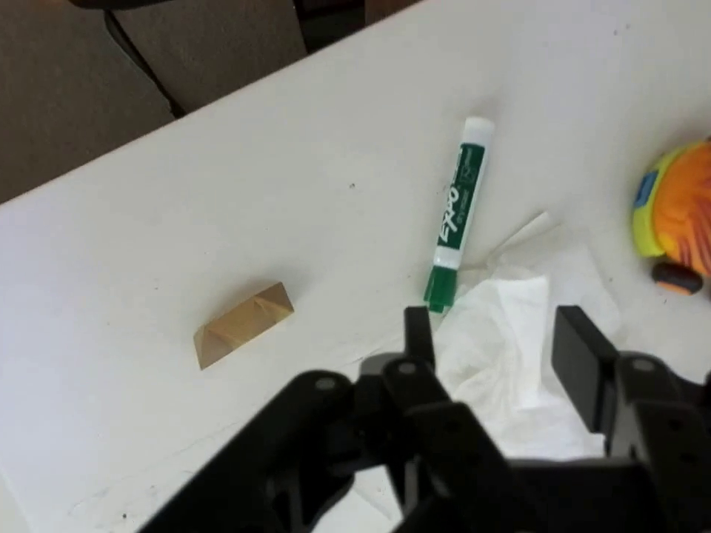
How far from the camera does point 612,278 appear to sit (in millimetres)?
352

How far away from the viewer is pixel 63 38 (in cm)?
130.2

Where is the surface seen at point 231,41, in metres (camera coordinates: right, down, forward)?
(-0.281, -0.516, 1.273)

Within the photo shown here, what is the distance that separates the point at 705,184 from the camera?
30.3 cm

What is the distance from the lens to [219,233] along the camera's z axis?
35.4 cm

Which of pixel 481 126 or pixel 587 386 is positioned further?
pixel 481 126

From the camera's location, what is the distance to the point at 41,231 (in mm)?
354

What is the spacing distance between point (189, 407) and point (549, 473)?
1.001 feet

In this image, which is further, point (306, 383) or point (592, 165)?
point (592, 165)

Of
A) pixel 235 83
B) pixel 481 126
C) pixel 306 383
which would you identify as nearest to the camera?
pixel 306 383

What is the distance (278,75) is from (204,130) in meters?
0.059

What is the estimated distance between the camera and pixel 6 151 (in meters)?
1.304

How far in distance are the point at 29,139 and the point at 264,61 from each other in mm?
563

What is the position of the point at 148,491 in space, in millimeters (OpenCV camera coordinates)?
(-132, 144, 358)

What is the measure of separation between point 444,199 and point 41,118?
1.259 m

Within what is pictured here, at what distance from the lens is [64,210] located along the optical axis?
35.4 cm

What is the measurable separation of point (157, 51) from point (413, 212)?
115.2 centimetres

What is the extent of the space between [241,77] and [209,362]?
1.068 m

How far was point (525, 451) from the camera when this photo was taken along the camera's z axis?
0.353 metres

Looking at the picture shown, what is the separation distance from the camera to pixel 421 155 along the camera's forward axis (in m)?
0.352

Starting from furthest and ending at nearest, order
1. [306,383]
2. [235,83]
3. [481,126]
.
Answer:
[235,83], [481,126], [306,383]

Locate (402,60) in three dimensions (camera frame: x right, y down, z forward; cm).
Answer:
(3.1, -13.4, 35.2)

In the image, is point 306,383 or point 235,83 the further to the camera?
point 235,83
